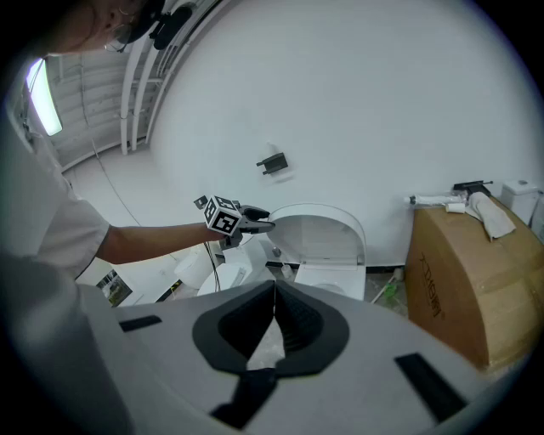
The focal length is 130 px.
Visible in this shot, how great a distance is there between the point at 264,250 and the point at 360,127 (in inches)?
52.10

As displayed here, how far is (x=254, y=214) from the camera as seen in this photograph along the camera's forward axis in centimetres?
43.3

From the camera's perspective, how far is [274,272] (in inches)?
56.15

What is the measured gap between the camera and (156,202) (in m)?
1.873

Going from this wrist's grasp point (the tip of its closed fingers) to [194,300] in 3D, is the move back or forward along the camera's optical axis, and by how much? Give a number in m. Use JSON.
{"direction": "back", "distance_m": 0.041}

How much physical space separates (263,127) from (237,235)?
742mm

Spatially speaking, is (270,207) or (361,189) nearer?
(361,189)

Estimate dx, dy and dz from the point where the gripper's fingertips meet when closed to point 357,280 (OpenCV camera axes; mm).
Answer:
(391, 234, 394)

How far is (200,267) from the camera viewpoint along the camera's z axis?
1585 mm

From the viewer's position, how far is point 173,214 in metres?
2.013

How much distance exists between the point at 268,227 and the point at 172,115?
1800 millimetres

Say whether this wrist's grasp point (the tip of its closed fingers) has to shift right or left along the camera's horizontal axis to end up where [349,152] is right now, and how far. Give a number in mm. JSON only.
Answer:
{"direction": "right", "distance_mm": 416}

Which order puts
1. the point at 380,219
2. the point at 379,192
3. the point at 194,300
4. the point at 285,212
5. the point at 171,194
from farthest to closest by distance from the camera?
the point at 171,194 > the point at 380,219 > the point at 379,192 > the point at 285,212 > the point at 194,300

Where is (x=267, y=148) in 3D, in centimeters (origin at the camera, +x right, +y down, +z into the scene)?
(-4.7, -46.9, 79.0)

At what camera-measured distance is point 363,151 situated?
0.557 metres

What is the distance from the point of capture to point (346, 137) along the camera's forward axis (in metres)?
0.562

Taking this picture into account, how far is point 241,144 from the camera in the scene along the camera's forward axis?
2.837 feet

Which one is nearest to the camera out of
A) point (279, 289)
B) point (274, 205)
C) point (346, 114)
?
point (279, 289)

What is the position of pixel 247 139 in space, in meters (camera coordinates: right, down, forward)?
(-0.190, -0.564, 0.823)

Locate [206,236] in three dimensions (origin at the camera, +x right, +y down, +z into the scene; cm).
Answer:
(-19.5, 5.1, 34.0)

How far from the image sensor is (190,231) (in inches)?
12.61

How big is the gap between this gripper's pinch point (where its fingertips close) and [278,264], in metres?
1.417

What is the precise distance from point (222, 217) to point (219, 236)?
0.091 metres

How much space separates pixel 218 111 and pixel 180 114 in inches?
24.80

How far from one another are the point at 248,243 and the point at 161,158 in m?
2.005

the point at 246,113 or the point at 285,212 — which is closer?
the point at 285,212
